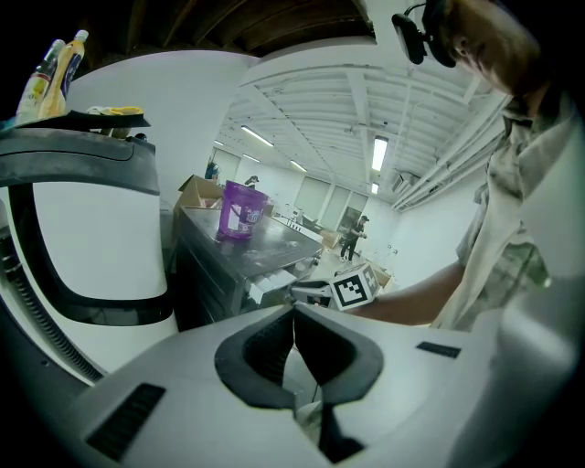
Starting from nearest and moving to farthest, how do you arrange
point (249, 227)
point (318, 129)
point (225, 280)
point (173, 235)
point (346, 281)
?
1. point (346, 281)
2. point (225, 280)
3. point (249, 227)
4. point (173, 235)
5. point (318, 129)

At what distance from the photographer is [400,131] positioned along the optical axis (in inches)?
49.37

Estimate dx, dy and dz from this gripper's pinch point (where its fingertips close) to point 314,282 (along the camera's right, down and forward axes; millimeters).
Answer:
(51, 68, 233)

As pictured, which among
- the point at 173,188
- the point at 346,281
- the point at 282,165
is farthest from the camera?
the point at 282,165

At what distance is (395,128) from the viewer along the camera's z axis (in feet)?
4.844

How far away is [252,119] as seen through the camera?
2965 millimetres

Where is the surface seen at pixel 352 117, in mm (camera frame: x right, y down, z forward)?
(986, -1944, 1735)

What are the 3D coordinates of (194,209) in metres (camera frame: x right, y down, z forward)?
(-0.463, -0.125, 0.568)

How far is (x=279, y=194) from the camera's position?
5.442 metres

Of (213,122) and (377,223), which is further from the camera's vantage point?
(377,223)

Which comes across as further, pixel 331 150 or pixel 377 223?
pixel 377 223

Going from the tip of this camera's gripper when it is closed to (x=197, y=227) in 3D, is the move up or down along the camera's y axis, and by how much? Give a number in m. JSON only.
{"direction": "up", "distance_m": 0.085}

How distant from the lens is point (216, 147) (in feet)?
16.054

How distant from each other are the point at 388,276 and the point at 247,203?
9.745ft

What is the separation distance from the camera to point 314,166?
15.946 ft

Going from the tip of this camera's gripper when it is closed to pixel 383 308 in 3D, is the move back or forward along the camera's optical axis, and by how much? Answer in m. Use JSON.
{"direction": "forward", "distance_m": 0.118}

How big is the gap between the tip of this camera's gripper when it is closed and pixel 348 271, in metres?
0.184

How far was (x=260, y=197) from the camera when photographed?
0.458 meters

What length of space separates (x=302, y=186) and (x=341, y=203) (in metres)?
1.687

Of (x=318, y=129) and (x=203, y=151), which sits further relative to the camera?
(x=318, y=129)

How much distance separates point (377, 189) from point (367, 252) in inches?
87.47

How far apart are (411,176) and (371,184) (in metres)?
1.647

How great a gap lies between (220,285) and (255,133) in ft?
14.249

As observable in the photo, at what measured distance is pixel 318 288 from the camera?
316mm

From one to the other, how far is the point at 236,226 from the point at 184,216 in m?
0.273

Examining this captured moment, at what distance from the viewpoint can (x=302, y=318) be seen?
0.093 metres

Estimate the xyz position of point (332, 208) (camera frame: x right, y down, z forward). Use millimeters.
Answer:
(1499, -1017, 4971)
